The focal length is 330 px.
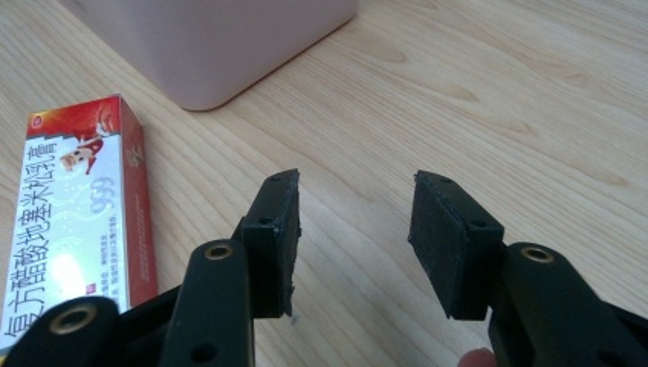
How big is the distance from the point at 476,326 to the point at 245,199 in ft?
0.368

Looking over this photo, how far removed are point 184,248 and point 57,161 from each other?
0.066m

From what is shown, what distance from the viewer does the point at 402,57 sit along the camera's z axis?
21.3 centimetres

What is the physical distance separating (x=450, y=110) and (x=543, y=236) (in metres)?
0.081

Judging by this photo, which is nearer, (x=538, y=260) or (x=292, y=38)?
(x=538, y=260)

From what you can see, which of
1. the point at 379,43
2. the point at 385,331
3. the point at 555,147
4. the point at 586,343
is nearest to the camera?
the point at 586,343

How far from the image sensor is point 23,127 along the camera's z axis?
177 millimetres

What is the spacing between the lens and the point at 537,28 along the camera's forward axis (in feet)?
0.760

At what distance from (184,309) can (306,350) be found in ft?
0.277

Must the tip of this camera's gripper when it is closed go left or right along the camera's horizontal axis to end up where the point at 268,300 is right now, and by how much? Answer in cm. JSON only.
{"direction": "left", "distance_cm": 2.2}

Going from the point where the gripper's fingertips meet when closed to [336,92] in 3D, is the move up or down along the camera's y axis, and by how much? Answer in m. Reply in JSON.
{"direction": "up", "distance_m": 0.060}

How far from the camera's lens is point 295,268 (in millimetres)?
141

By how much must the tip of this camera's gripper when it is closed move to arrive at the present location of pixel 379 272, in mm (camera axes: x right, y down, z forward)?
(15, 32, 29)

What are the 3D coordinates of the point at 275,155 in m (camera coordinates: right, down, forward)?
(-0.025, -0.014, 0.172)

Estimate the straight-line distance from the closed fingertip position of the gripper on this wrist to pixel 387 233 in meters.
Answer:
0.046

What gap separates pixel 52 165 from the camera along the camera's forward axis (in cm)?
14.0

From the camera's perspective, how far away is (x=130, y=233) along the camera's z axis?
0.426 feet

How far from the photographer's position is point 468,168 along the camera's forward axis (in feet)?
0.557

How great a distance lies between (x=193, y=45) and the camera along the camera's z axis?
0.154 meters

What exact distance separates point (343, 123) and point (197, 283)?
138 mm

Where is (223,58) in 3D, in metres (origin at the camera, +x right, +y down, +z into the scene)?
(-0.051, -0.064, 0.169)

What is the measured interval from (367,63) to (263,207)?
15.7 centimetres

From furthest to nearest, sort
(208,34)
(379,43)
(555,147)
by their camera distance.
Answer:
(379,43)
(555,147)
(208,34)

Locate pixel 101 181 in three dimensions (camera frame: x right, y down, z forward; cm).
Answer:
(-9.2, -0.1, 13.8)

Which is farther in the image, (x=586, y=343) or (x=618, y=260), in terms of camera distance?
(x=618, y=260)

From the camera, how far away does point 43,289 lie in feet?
0.375
